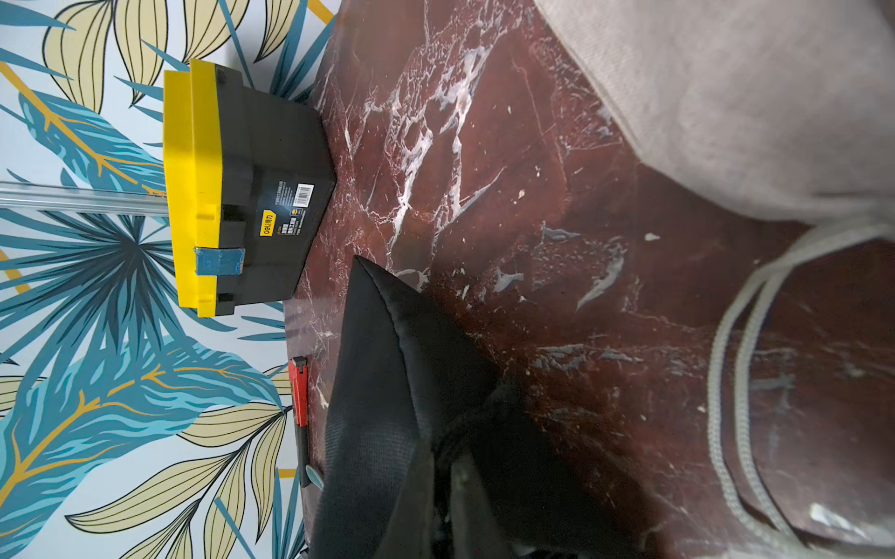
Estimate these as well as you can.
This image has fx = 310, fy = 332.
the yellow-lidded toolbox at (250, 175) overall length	34.8 cm.
